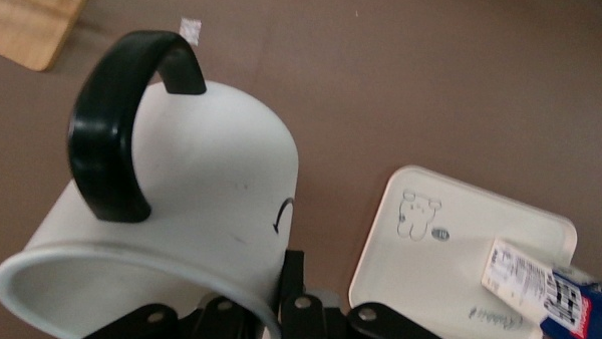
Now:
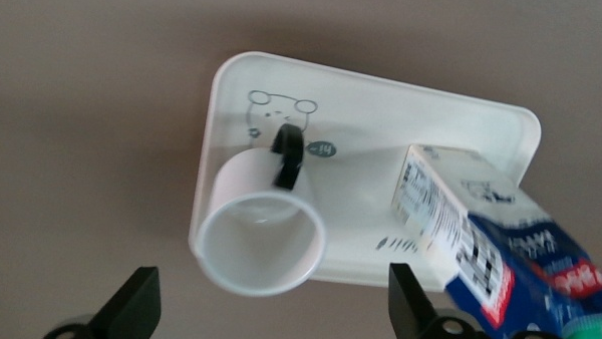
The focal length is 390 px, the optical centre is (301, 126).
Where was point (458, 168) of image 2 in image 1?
[531, 252]
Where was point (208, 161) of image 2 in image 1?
[371, 235]
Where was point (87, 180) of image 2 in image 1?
[291, 239]
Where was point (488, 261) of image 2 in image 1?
[569, 300]
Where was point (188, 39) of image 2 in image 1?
[375, 156]
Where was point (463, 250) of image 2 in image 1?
[548, 298]
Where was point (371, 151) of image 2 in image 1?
[471, 240]
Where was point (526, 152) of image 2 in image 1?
[568, 250]
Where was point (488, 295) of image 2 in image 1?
[572, 323]
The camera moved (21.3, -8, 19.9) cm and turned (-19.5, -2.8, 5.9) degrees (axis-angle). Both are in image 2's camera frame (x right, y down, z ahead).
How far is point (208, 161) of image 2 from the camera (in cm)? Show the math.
Match in image 1: (371, 235)
Lens distortion: small
Corrected for the turn = (371, 235) rotated by (19.5, 2.8, -5.9) degrees = (392, 92)
Shift in x = 392 - 208 = 184 px
Pixels from centre = 392 - 301 = 91 px
Depth = (focal length * move right - pixels from centre * move ahead) / shift = (390 * 21.3 - 91 * 19.9) / 184 = (8307 - 1810.9) / 184 = 6496.1 / 184 = 35.3 cm
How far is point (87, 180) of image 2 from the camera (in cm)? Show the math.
Match in image 1: (291, 239)
Lens distortion: small
Corrected for the turn = (291, 239) rotated by (19.5, 2.8, -5.9) degrees = (315, 103)
Shift in x = 315 - 87 = 228 px
Pixels from centre = 315 - 301 = 14 px
Depth = (focal length * move right - pixels from centre * move ahead) / shift = (390 * 21.3 - 14 * 19.9) / 228 = (8307 - 278.6) / 228 = 8028.4 / 228 = 35.2 cm
